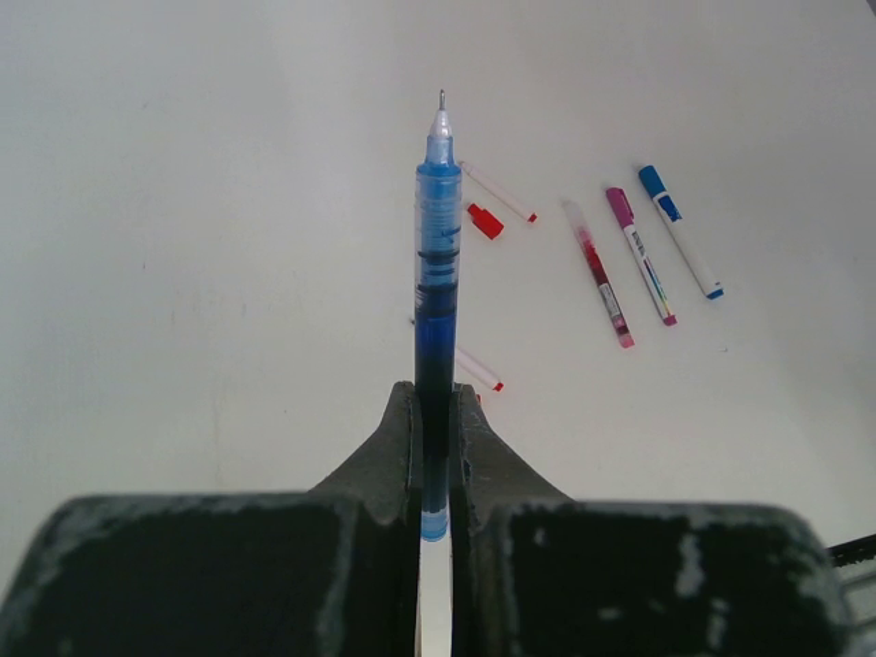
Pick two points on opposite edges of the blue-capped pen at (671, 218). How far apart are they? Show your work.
Physical size ~ 14.5 cm
Opposite edges: (642, 166), (716, 297)
Size in the image = sqrt((716 - 642)**2 + (297 - 166)**2) = 150 px
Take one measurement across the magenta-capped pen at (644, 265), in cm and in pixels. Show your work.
Physical size ~ 14.0 cm
Opposite edges: (612, 187), (670, 325)
Size in the image = sqrt((670 - 612)**2 + (325 - 187)**2) = 150 px
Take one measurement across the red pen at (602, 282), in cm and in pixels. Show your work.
Physical size ~ 14.7 cm
Opposite edges: (568, 199), (629, 346)
Size in the image = sqrt((629 - 568)**2 + (346 - 199)**2) = 159 px
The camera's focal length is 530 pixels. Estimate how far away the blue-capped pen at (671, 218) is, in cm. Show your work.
Depth = focal length * physical size / size in the image = 530 * 14.5 / 150 = 51.2 cm
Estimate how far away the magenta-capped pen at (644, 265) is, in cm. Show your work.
Depth = focal length * physical size / size in the image = 530 * 14.0 / 150 = 49.5 cm
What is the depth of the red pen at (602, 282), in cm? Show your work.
Depth = focal length * physical size / size in the image = 530 * 14.7 / 159 = 49.0 cm
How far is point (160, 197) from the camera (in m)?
0.406
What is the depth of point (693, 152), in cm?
55.3
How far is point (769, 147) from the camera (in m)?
0.585
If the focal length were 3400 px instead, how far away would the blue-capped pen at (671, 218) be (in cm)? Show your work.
Depth = focal length * physical size / size in the image = 3400 * 14.5 / 150 = 328.7 cm
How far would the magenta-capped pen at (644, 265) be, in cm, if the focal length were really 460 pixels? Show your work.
Depth = focal length * physical size / size in the image = 460 * 14.0 / 150 = 42.9 cm
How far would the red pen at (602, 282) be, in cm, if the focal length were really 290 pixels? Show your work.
Depth = focal length * physical size / size in the image = 290 * 14.7 / 159 = 26.8 cm
